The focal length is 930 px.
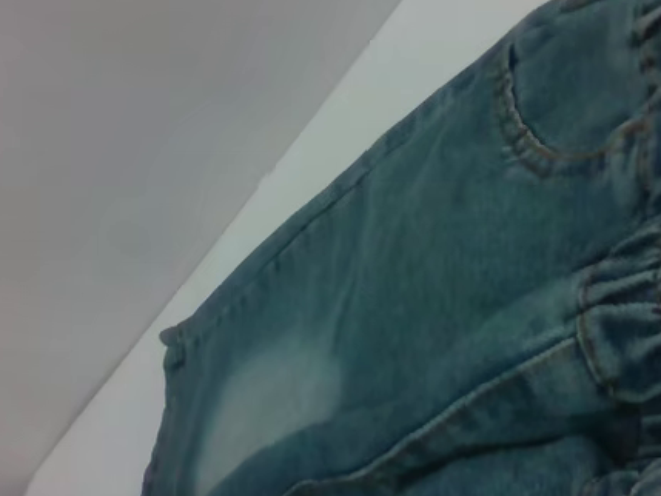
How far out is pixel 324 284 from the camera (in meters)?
0.48

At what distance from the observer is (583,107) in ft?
1.06

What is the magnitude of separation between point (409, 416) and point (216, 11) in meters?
0.27

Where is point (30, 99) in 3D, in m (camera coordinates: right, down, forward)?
(-0.168, -0.084, 0.540)

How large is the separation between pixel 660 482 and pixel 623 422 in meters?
0.02

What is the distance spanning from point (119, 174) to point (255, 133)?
0.09 metres

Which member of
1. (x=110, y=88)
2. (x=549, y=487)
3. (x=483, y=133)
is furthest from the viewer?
(x=110, y=88)

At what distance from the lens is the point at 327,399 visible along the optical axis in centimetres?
43.5

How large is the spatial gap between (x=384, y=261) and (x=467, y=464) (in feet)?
0.47

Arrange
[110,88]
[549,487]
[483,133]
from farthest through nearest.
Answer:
[110,88] > [483,133] > [549,487]

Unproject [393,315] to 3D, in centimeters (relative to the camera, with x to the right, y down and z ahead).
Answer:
(2.7, 2.9, 40.4)

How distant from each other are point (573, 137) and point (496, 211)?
0.05m

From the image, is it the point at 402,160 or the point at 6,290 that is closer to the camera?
the point at 402,160

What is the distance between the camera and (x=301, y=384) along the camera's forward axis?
18.31 inches

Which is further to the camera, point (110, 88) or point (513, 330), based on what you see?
point (110, 88)

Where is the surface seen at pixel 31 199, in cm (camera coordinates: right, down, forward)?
(-19.1, -3.1, 61.4)

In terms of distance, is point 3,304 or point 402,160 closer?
point 402,160

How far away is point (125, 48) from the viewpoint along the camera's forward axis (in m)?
0.51

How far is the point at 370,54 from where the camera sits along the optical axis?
52.2 cm

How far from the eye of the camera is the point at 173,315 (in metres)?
0.72

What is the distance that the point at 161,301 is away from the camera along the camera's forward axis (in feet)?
2.37

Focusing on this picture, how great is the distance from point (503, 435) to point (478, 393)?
15mm

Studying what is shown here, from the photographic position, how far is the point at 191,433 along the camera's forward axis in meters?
0.59
